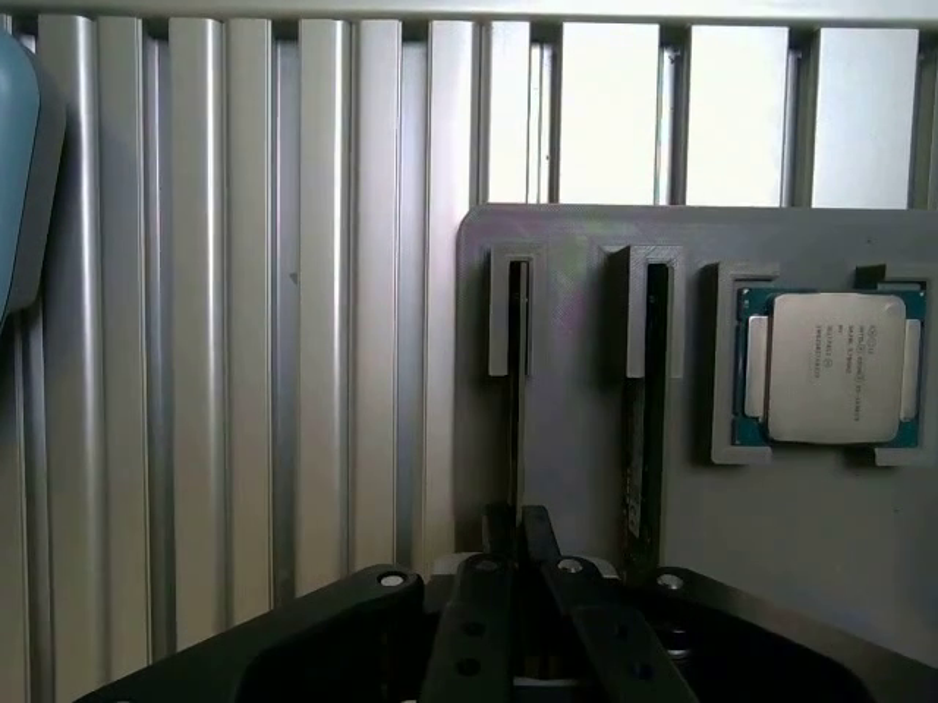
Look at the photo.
how wide would u say the processor chip at (839, 343) is
Answer in millimetres.
37

how far away is the processor chip at (839, 343) from the camera in this shot
Answer in millimetres.
159

